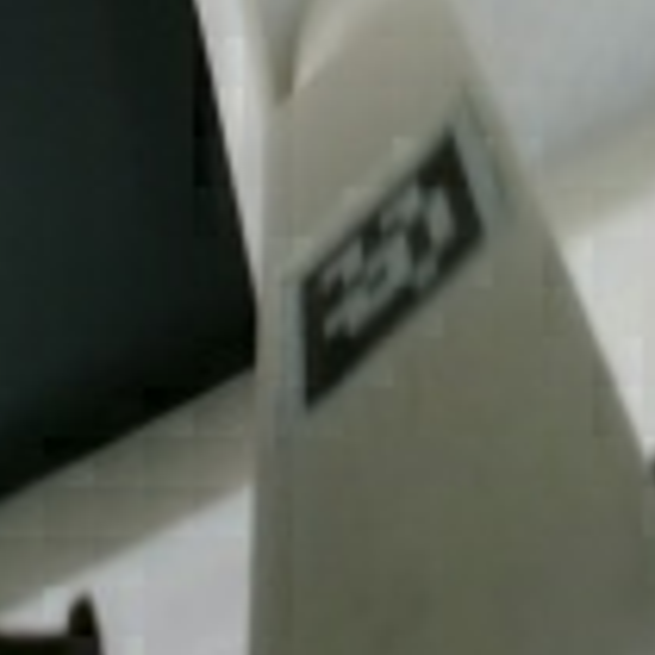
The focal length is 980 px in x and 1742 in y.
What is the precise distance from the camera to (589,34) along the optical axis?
18.4 centimetres

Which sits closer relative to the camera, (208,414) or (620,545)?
(620,545)

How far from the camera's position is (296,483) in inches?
3.63

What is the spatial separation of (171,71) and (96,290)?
0.03 m

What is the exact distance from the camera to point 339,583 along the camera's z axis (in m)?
0.08

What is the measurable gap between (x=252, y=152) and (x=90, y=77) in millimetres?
43

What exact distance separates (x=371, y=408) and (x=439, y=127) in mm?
35

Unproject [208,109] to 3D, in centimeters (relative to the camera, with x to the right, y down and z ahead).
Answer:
(-2.2, -2.3, 19.0)

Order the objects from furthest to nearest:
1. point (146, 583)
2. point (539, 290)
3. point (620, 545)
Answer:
point (146, 583) → point (539, 290) → point (620, 545)

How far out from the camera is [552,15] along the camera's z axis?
183 mm

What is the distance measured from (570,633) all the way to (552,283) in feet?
0.09

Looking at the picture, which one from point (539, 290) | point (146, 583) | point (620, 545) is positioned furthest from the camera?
point (146, 583)

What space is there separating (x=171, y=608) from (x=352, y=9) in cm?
6.6

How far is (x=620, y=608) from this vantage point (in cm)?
6.3

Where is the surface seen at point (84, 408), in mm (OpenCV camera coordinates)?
(-47, 9, 201)

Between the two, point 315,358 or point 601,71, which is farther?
point 601,71

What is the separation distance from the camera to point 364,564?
0.261 feet

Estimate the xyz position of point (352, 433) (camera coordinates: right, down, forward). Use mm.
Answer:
(2, 5, 92)

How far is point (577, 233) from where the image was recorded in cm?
16.8

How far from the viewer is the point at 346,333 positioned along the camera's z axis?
0.10 metres

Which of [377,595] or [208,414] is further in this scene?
[208,414]

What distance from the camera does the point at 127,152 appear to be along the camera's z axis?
0.19 metres

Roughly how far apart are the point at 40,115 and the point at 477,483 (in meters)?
0.13
